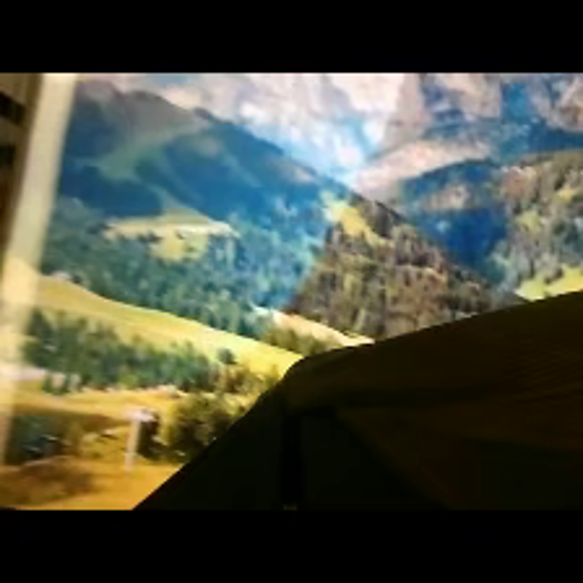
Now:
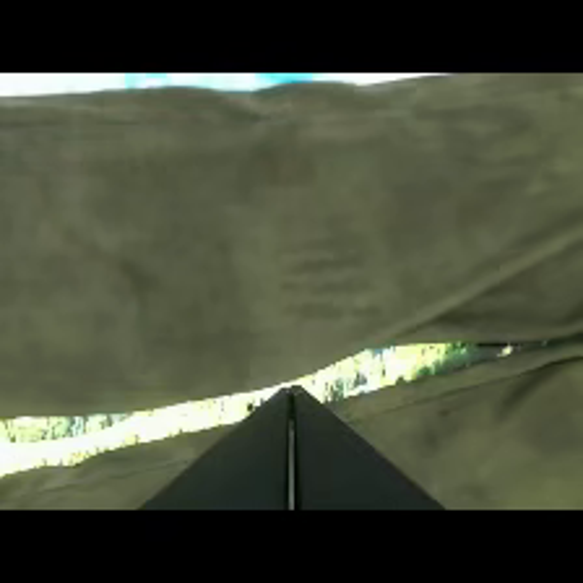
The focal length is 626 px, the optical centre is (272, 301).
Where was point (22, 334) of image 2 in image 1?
[368, 278]
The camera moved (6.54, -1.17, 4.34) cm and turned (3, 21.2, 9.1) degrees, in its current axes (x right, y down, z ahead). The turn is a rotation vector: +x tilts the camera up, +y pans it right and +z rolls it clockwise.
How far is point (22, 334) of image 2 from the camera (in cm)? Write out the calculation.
In image 1: (368, 278)
Lens distortion: small
Without the rotation = (368, 278) rotated by (-3, -21.2, -9.1) degrees = (132, 315)
Parallax in x = 132 − 22 = 110 px
Pixels from centre = 132 − 272 = -140 px
Depth = (focal length × move right − pixels from centre × move ahead) ÷ parallax = (626 × 6.54 − (-140) × 4.34) ÷ 110 = (4094.04 − (-607.6)) ÷ 110 = 4701.64 ÷ 110 = 42.7 cm
